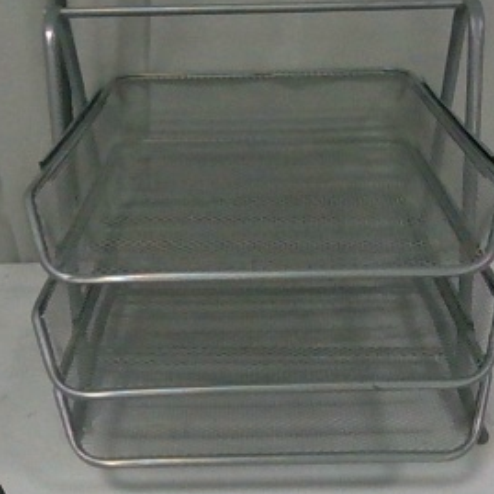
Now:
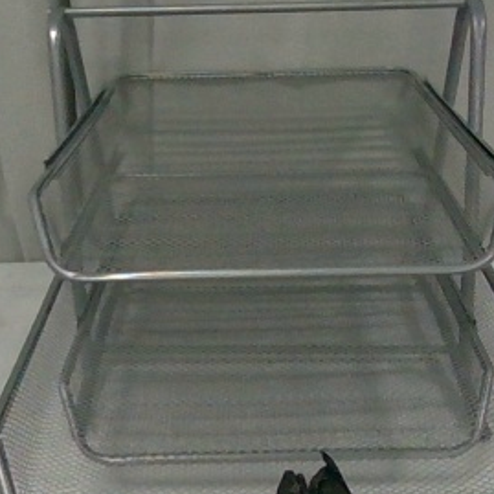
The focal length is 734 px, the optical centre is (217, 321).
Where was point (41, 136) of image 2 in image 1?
[37, 137]
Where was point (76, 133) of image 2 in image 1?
[71, 134]
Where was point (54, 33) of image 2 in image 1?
[49, 34]
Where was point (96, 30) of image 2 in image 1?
[92, 30]
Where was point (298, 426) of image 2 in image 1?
[295, 429]
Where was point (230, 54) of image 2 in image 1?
[227, 55]
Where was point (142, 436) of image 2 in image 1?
[138, 438]
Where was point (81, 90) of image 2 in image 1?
[77, 91]
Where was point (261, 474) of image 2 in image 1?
[258, 478]
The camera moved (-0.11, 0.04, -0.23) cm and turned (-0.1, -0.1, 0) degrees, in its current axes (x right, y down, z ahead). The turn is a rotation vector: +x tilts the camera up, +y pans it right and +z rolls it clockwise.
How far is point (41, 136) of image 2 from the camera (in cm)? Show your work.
Same point in image 1: (37, 137)
Lens distortion: small
Corrected for the turn = (37, 137) rotated by (0.1, 0.1, 0) degrees = (38, 136)
Disparity in x = 38 − 41 = -3 px, too small to triangulate
Estimated depth ≈ 65.6 cm
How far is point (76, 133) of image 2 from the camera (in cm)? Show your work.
Same point in image 1: (71, 134)
Lens distortion: small
Corrected for the turn = (71, 134) rotated by (0.1, 0.1, 0) degrees = (72, 133)
Disparity in x = 72 − 76 = -4 px, too small to triangulate
Estimated depth ≈ 48.5 cm
